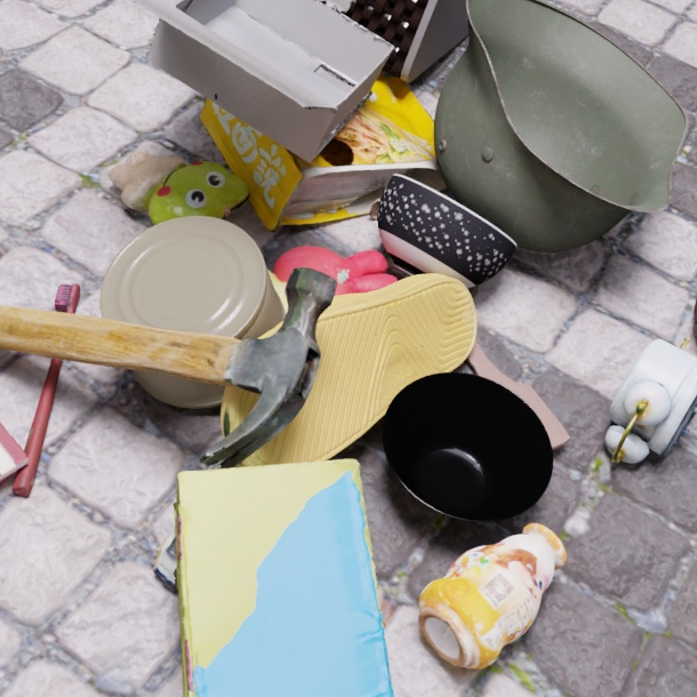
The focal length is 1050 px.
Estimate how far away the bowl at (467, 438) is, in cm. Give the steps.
Edge pixels: (383, 446), (552, 447)
Physical span ≈ 12.3 cm
Apparent span = √((552 - 383)² + (447 - 446)²) = 169 px
Depth = focal length × physical span / apparent span = 1050 × 12.3 / 169 = 76.4 cm
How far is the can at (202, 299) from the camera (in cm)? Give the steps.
Edge pixels: (246, 232), (136, 381)
Physical span ≈ 13.8 cm
Apparent span = √((246 - 136)² + (381 - 232)²) = 185 px
Depth = focal length × physical span / apparent span = 1050 × 13.8 / 185 = 78.3 cm
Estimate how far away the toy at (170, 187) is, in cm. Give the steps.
Edge pixels: (109, 172), (246, 199)
Physical span ≈ 12.2 cm
Apparent span = √((246 - 109)² + (199 - 172)²) = 140 px
Depth = focal length × physical span / apparent span = 1050 × 12.2 / 140 = 91.5 cm
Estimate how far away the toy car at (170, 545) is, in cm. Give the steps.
Edge pixels: (210, 466), (163, 586)
Physical span ≈ 8.8 cm
Apparent span = √((210 - 163)² + (586 - 466)²) = 129 px
Depth = focal length × physical span / apparent span = 1050 × 8.8 / 129 = 71.6 cm
